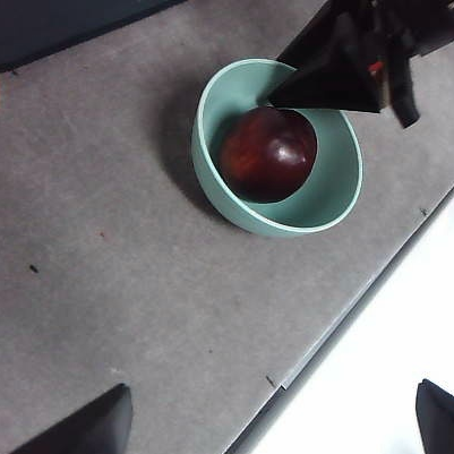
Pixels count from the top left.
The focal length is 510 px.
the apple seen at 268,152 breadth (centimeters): 6
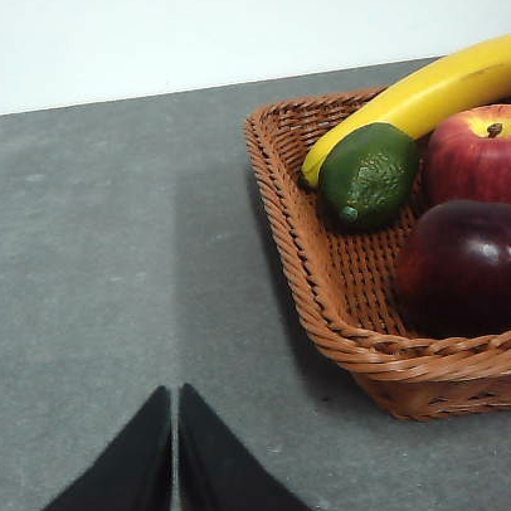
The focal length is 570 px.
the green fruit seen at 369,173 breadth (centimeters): 5
